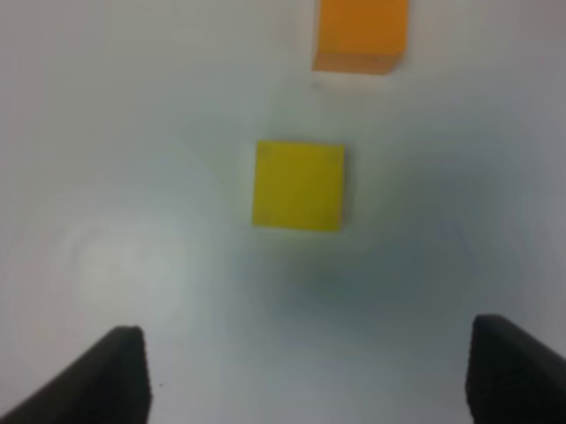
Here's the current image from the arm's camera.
estimated width of the yellow cube at x=297, y=185	4.1 cm.
estimated 3D distance, the yellow cube at x=297, y=185 to the orange cube at x=361, y=34	7.6 cm.
the yellow cube at x=297, y=185 camera range	24.5 cm.
the orange cube at x=361, y=34 camera range	25.0 cm.
